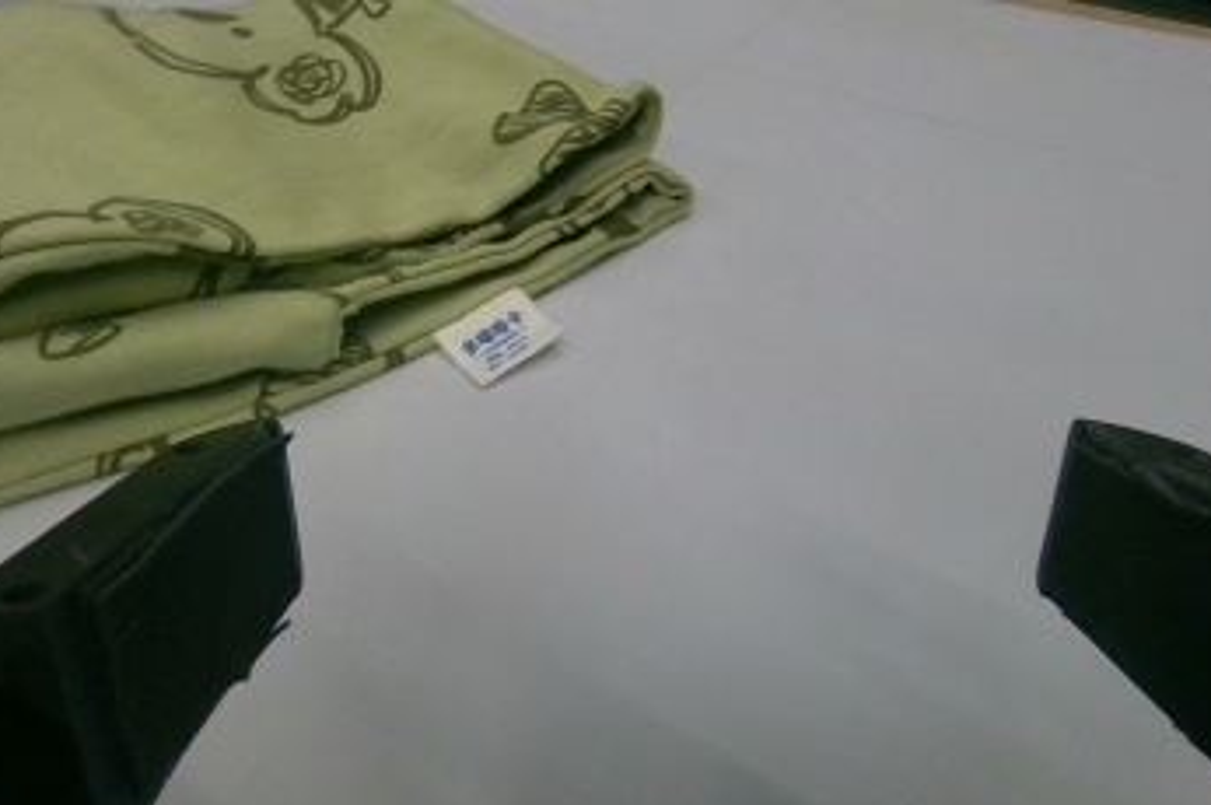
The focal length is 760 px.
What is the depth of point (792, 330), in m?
0.20
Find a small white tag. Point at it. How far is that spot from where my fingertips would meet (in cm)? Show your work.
Where the fingertips would meet: pixel (664, 464), depth ≈ 11.2 cm
Small white tag: pixel (495, 334), depth ≈ 19.0 cm
Ahead = object depth - fingertip depth = 19.0 - 11.2 = 7.8 cm
Right of the fingertips ≈ -3.6 cm
Down from the fingertips ≈ -2.8 cm
Straight-line distance = sqrt(ahead^2 + right^2 + down^2) = sqrt(7.8^2 + (-3.6)^2 + (-2.8)^2) = 9.0 cm
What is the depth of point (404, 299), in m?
0.19
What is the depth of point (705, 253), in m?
0.22
